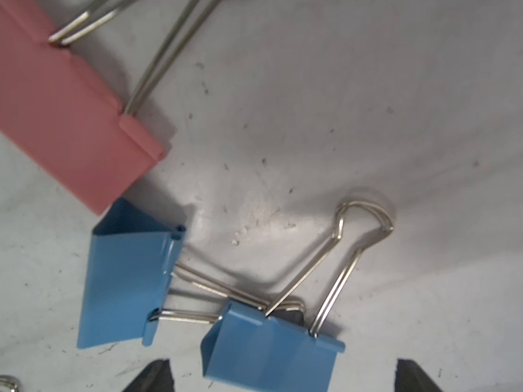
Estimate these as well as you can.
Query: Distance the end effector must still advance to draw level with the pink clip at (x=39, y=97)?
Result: About 2.1cm
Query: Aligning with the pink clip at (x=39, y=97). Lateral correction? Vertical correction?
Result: Left by 6.4cm / up by 7.3cm
